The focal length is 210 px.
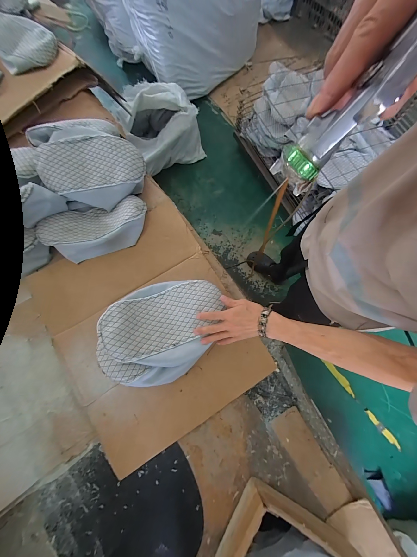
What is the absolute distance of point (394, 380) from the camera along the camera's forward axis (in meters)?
0.33

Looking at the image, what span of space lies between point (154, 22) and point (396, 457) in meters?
2.91

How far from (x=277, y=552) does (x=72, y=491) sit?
49.1 cm

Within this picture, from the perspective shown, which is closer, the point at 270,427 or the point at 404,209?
the point at 404,209

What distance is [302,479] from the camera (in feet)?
1.78

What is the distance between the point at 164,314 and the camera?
58.1 centimetres

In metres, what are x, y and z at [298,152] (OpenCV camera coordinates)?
(0.067, -0.093, 0.158)

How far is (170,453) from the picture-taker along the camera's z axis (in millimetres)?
556

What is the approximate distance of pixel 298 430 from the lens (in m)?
0.58

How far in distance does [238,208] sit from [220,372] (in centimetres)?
121.1

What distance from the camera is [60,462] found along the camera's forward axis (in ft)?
1.79

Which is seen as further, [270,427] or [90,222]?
[90,222]

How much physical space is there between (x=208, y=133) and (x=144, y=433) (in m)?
1.90

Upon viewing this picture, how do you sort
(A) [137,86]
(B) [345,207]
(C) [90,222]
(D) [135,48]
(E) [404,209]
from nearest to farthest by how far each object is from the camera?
1. (E) [404,209]
2. (B) [345,207]
3. (C) [90,222]
4. (A) [137,86]
5. (D) [135,48]

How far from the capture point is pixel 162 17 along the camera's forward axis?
51.24 inches

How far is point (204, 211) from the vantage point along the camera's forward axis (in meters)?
1.53

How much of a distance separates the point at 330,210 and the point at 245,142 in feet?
4.37

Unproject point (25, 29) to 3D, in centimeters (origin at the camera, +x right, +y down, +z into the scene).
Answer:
(-75.6, -103.0, 88.6)

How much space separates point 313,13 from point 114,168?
7.621 ft

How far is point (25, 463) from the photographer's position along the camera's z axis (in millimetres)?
537

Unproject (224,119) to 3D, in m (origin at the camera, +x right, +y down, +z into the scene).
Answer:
(0.127, -1.263, 1.702)

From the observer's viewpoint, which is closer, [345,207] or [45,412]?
[345,207]

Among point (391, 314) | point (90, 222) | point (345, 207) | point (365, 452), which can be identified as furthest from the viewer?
point (365, 452)
